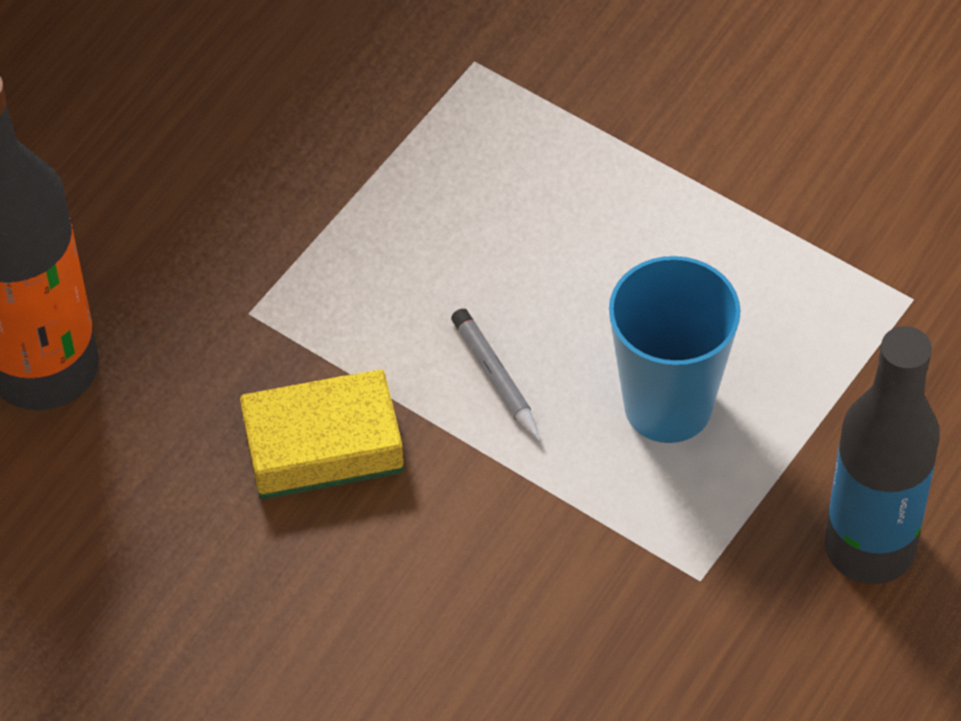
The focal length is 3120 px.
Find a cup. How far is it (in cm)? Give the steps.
Pixel: (672, 328)
Edge pixels: (612, 330), (726, 365)
Size in pixels = sqrt((726 - 612)**2 + (365 - 330)**2) = 119 px
Actual size ~ 7.8 cm
Depth = focal length * actual size / size in pixels = 3120 * 7.8 / 119 = 204.5 cm
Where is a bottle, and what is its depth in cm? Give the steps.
Pixel: (884, 466)
Edge pixels: (839, 445), (934, 464)
Size in pixels = sqrt((934 - 839)**2 + (464 - 445)**2) = 97 px
Actual size ~ 5.9 cm
Depth = focal length * actual size / size in pixels = 3120 * 5.9 / 97 = 189.8 cm
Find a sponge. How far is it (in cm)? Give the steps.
Pixel: (322, 434)
Edge pixels: (249, 447), (395, 420)
Size in pixels = sqrt((395 - 249)**2 + (447 - 420)**2) = 148 px
Actual size ~ 9.8 cm
Depth = focal length * actual size / size in pixels = 3120 * 9.8 / 148 = 206.6 cm
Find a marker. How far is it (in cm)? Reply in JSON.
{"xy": [495, 369], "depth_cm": 209.5}
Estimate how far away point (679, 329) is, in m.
2.07
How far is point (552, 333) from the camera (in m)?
2.13
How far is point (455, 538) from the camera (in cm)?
203.9
